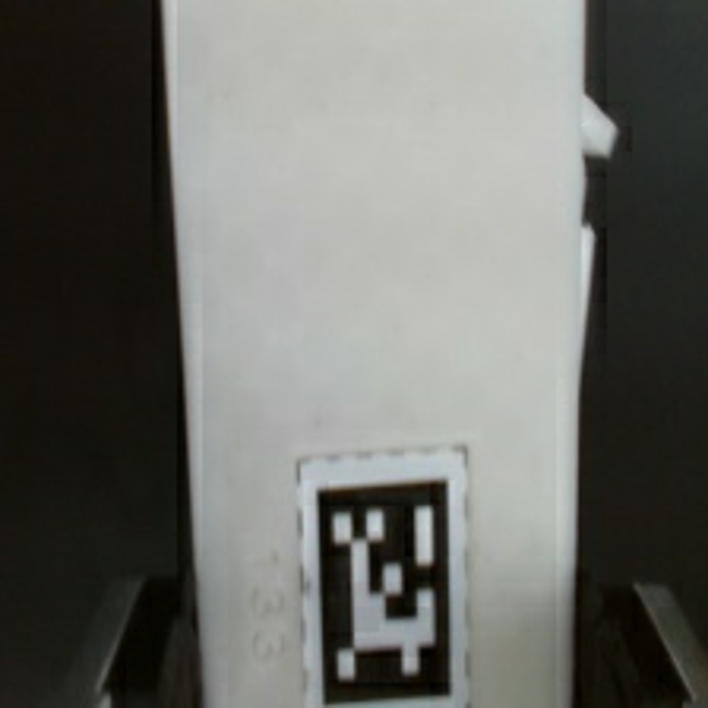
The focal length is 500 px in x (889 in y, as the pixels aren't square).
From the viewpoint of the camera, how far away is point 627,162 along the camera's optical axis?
0.241m

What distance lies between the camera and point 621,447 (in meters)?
0.261

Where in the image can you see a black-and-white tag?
(387,573)

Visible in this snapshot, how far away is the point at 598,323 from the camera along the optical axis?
25.1 cm

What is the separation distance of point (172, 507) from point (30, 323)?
0.080 meters

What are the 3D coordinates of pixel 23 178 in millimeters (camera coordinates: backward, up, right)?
(-224, 43, -150)

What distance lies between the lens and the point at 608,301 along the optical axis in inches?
9.84

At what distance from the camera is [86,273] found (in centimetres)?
23.2

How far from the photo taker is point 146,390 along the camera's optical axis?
241mm

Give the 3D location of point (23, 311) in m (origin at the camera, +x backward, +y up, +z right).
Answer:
(-0.232, 0.010, -0.155)

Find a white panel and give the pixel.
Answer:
(380, 254)

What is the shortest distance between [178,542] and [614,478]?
225 millimetres

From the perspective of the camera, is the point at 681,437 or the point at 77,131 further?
the point at 681,437

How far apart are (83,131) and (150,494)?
0.329ft

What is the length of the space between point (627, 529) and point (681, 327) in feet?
0.213

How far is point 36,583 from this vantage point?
24.8 centimetres

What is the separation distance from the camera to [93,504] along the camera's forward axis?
0.807ft
